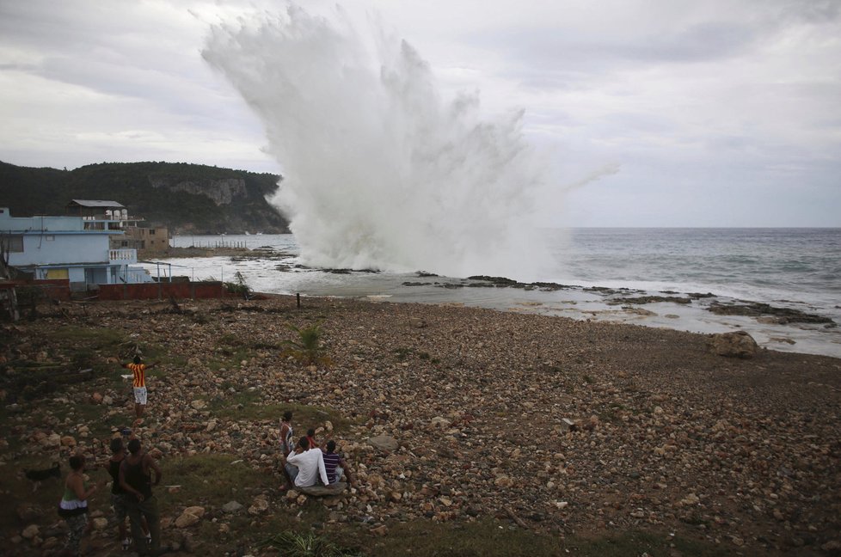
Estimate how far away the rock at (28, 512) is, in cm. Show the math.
Edges: (16, 512), (41, 512)
Actual size ≈ 29.9 cm
Size in pixels = 41 - 16 = 25 px
Focal length ≈ 530 px
Depth = focal length · actual size / size in pixels = 530 · 29.9 / 25 = 633.9 cm
